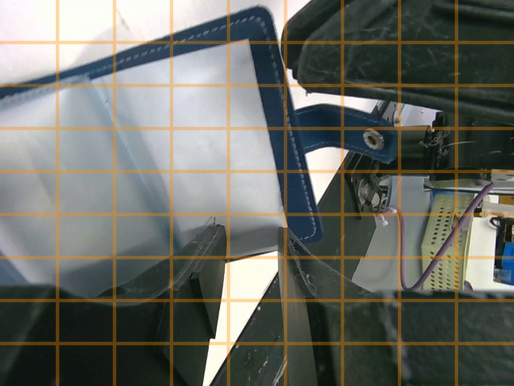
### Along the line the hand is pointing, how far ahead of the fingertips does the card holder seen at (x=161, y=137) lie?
0.019 m

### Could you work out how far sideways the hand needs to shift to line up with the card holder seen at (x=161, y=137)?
Left: 0.037 m

